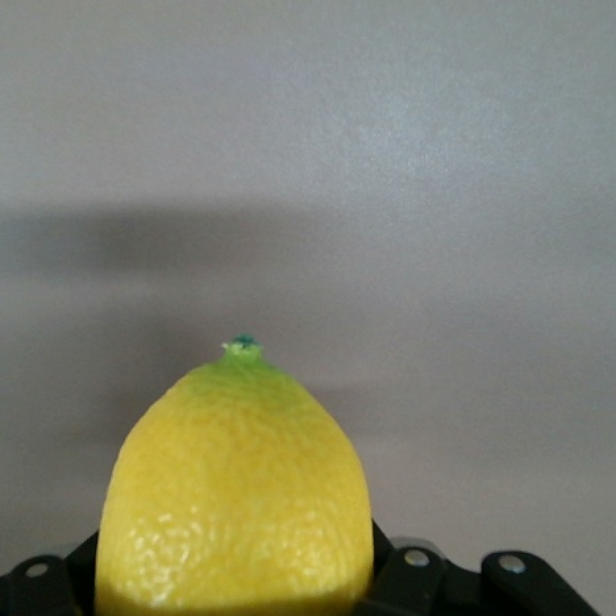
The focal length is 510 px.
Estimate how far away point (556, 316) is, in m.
0.239
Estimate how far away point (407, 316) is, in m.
0.239
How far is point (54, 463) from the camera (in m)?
0.260
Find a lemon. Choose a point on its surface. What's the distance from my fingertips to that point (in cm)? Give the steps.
Where the fingertips would meet: at (245, 503), depth: about 16.4 cm
Lemon: at (237, 523), depth: about 9.0 cm
Ahead = object depth - fingertip depth = 9.0 - 16.4 = -7.4 cm
Right of the fingertips: about 0.3 cm
Down from the fingertips: about -2.3 cm
Total distance = sqrt(ahead^2 + right^2 + down^2) = sqrt((-7.4)^2 + 0.3^2 + (-2.3)^2) = 7.8 cm
